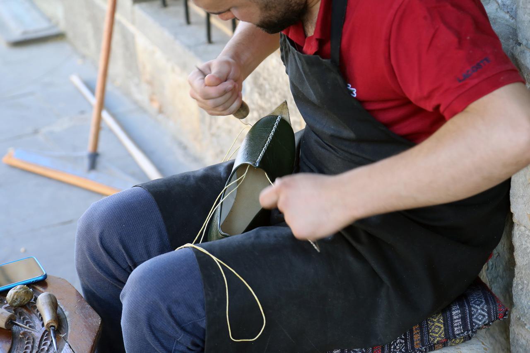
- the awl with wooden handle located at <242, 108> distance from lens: 1.5 m
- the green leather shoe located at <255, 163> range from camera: 1.4 m
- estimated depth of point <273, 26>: 1.3 m
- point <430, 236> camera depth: 1.3 m
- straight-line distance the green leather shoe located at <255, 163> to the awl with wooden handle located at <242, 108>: 0.2 m
